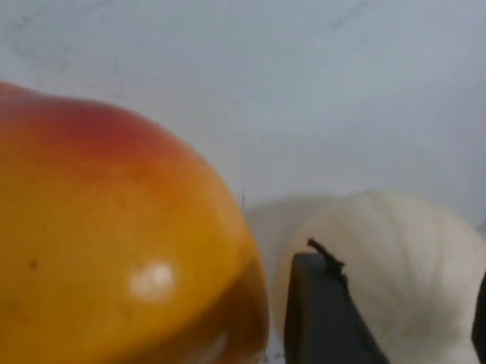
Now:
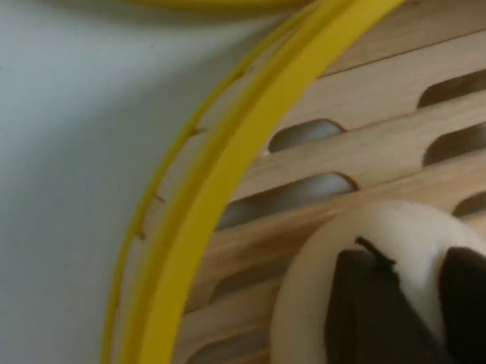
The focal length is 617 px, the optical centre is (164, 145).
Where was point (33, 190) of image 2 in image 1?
out of view
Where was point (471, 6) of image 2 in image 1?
out of view
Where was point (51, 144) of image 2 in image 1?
out of view
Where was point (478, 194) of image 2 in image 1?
out of view
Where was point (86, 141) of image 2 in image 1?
out of view
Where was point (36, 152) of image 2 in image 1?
out of view
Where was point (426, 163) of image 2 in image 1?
out of view
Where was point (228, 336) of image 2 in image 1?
out of view
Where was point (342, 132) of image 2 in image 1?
out of view
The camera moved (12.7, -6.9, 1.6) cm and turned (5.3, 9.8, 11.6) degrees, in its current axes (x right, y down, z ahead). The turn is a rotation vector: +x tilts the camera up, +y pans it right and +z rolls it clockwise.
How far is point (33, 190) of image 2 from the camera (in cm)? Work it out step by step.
In image 1: out of view, so can't triangulate
Depth by eye ≈ 16.5 cm
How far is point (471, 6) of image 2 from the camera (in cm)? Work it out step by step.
In image 1: out of view, so can't triangulate
Depth by eye ≈ 15.1 cm
